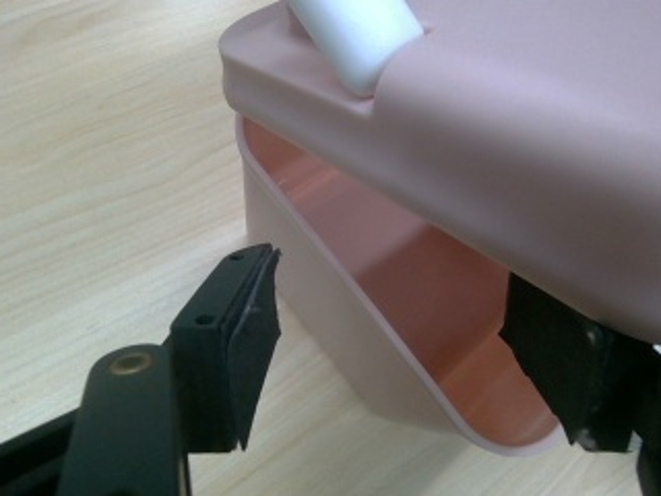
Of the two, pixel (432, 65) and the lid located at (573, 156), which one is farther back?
Pixel (432, 65)

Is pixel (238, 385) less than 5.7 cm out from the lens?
No

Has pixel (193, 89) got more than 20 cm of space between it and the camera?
Yes

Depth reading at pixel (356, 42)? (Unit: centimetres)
About 9.4 cm

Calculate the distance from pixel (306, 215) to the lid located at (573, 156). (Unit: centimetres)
About 23.0 cm

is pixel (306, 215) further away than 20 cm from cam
Yes

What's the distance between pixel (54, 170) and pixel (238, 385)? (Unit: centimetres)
About 24.8 cm

